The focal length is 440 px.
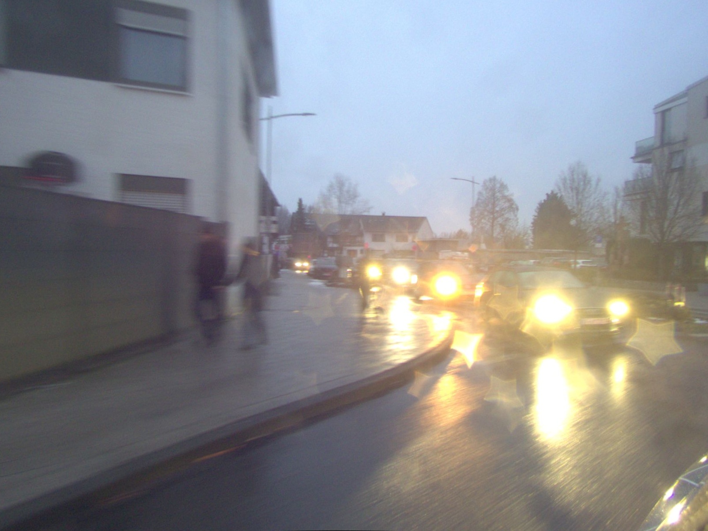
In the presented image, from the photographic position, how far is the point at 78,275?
16.3 feet

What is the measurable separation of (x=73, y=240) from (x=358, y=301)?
535 cm

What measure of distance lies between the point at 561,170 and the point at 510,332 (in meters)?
27.6

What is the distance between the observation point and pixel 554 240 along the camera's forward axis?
33140 mm

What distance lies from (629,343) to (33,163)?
1136 cm

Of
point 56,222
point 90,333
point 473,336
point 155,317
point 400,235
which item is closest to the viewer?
point 56,222

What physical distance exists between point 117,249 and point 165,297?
126cm

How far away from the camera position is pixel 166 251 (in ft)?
21.7

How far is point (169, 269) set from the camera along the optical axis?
6.65 meters

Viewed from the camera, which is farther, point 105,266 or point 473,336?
point 473,336

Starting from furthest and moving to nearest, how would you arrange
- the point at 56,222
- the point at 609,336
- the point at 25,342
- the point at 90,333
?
the point at 609,336
the point at 90,333
the point at 56,222
the point at 25,342

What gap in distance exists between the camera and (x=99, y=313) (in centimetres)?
529

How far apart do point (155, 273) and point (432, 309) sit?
30.1 feet

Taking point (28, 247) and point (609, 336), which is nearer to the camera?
point (28, 247)

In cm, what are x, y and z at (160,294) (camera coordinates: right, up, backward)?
(-289, -41, -651)

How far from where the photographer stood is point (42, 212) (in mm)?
4490

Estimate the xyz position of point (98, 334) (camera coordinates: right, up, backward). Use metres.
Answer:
(-3.14, -0.82, -5.32)

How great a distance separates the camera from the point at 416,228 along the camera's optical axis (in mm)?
78126

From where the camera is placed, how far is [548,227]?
33.2 m

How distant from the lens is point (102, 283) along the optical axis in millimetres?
5343

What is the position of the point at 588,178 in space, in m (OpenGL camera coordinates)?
(17.10, 6.11, -32.58)

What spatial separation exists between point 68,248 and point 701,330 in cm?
1161

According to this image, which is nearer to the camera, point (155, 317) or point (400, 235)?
point (155, 317)
